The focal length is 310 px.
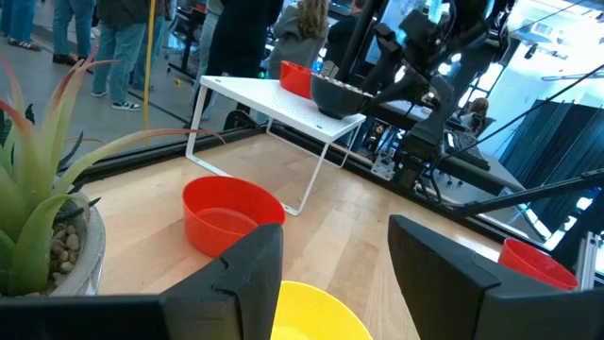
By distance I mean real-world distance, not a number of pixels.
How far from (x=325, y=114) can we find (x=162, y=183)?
279 millimetres

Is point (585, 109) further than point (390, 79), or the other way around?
point (585, 109)

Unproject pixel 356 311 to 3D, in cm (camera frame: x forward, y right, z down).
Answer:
(32.9, 5.6, 14.9)

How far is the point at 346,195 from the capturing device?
2.003 ft

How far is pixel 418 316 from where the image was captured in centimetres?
8.4

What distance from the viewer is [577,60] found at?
3325 mm

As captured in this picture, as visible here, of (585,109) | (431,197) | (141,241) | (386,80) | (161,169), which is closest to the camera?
(141,241)

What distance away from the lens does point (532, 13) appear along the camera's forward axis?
3.313 metres

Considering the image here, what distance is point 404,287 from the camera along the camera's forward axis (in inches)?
3.63

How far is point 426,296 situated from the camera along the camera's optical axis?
0.079 meters

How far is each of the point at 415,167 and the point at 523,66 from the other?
3784 millimetres

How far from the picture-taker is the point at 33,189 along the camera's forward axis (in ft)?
0.536

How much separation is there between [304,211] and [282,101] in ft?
0.596

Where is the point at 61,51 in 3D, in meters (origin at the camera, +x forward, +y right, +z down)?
(2.427, -1.947, -0.977)

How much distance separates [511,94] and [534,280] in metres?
4.114

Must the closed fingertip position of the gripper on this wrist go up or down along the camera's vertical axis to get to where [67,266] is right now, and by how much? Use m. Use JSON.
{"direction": "down", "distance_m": 0.037}

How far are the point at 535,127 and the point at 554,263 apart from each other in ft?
13.185

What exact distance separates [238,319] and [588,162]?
419.0 centimetres

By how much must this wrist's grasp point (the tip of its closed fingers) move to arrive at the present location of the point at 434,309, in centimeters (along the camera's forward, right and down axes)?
(-3.4, 2.2, 1.5)

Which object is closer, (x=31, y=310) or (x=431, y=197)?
(x=31, y=310)

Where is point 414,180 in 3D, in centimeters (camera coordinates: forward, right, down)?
(72.5, 26.2, 1.8)

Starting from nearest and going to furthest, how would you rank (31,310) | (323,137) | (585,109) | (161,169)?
(31,310)
(323,137)
(161,169)
(585,109)

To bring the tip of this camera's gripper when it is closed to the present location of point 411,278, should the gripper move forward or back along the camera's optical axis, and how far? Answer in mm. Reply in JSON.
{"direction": "back", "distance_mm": 23}

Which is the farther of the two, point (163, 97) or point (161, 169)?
point (163, 97)

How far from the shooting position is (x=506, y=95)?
3.402m

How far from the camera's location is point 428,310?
0.256 feet

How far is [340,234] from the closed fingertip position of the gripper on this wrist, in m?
0.364
